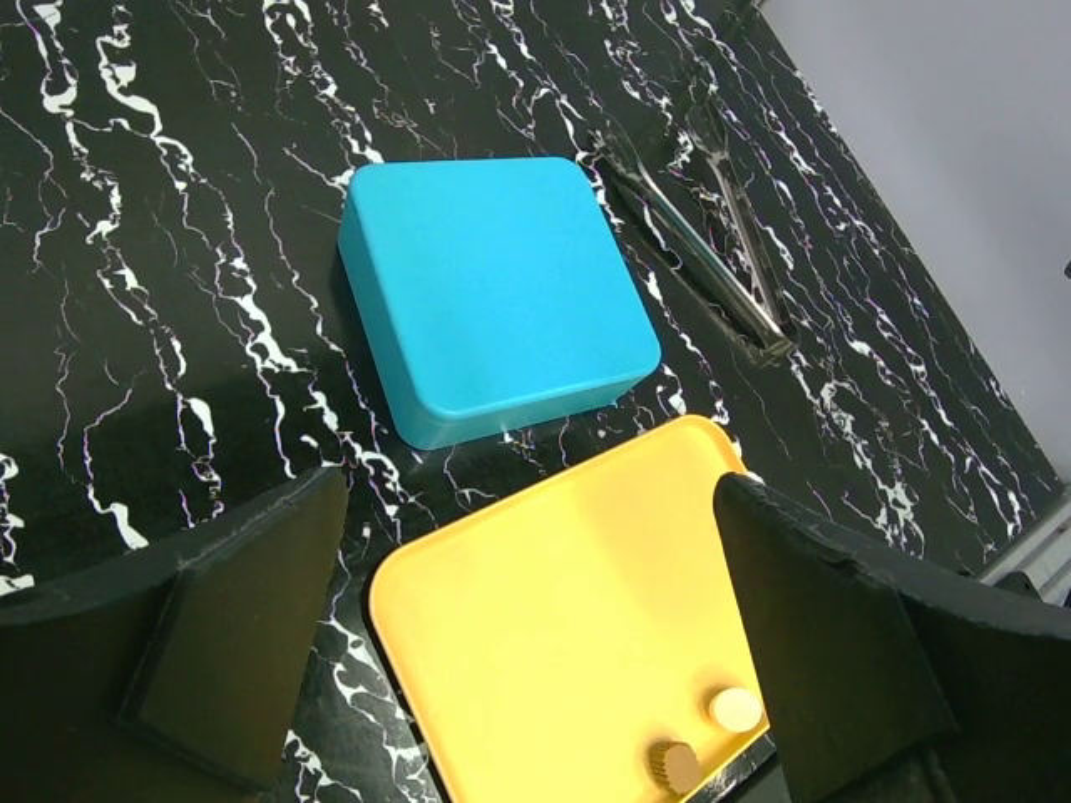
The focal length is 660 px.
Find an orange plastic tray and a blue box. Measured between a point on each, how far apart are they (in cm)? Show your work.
Orange plastic tray: pixel (563, 631), depth: about 42.6 cm
Blue box: pixel (499, 305), depth: about 42.1 cm
Gap across the image: about 21.6 cm
Depth gap = 42.6 - 42.1 = 0.5 cm
Distance = sqrt(gap across the image^2 + depth gap^2) = sqrt(21.6^2 + 0.5^2) = 21.6 cm
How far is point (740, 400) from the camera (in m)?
0.562
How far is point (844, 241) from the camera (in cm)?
70.3
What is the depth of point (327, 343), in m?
0.438
